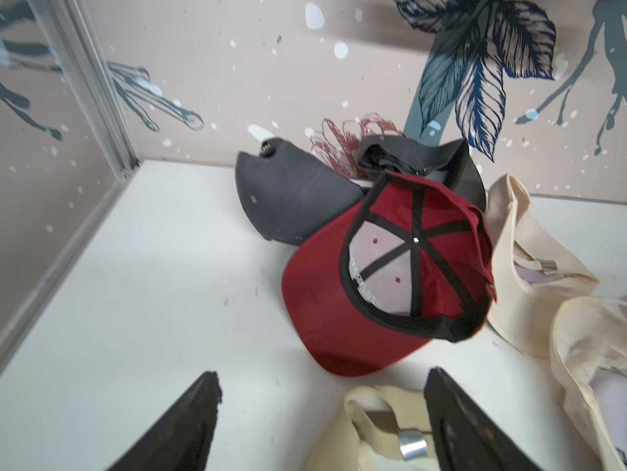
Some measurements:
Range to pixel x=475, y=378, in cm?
Approximately 32.2 centimetres

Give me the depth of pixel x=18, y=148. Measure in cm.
Approximately 34.5 centimetres

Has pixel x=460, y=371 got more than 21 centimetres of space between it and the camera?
Yep

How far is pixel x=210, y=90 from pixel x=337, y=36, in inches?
Approximately 9.2 inches

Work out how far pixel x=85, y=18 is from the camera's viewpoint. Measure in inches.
Approximately 15.3 inches

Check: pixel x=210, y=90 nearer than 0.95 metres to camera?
Yep

